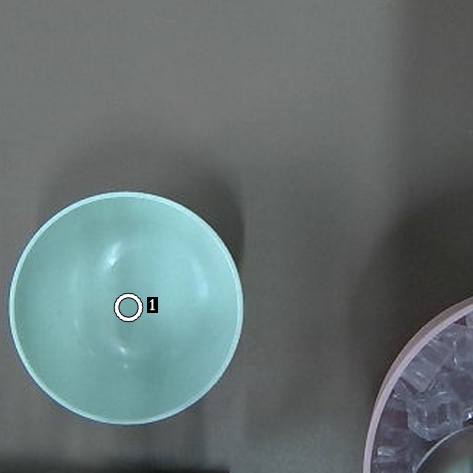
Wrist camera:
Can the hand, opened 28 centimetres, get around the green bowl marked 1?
Yes
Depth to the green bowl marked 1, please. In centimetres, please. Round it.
44 centimetres
